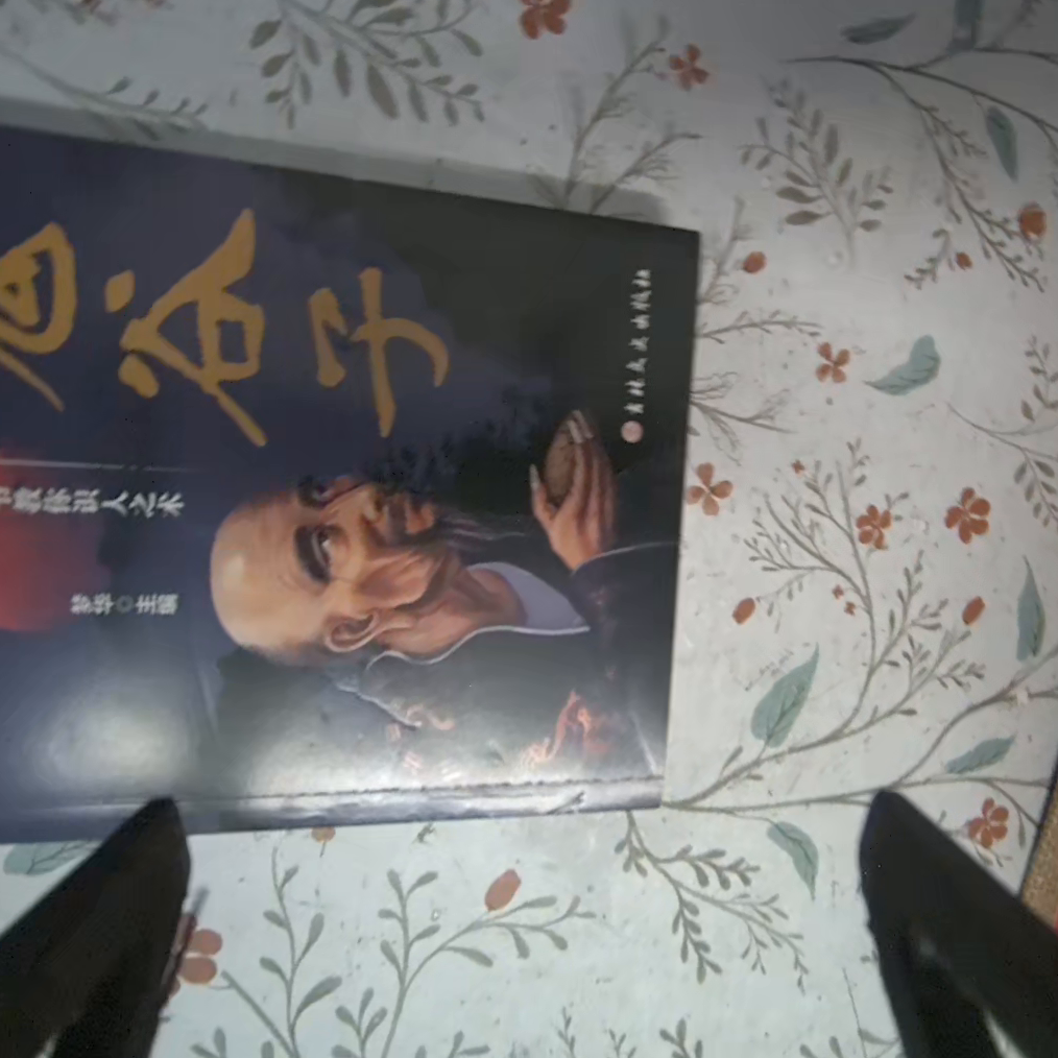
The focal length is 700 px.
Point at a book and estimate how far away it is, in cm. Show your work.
Position in the image: (210, 456)
Edges: (183, 812), (224, 159)
Size in the image = √((224 - 183)² + (812 - 159)²) = 654 px
Physical size ≈ 14.4 cm
Depth = focal length · physical size / size in the image = 700 · 14.4 / 654 = 15.4 cm
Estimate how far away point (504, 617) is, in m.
0.183
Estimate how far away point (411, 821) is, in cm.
19.1
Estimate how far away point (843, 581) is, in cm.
21.7
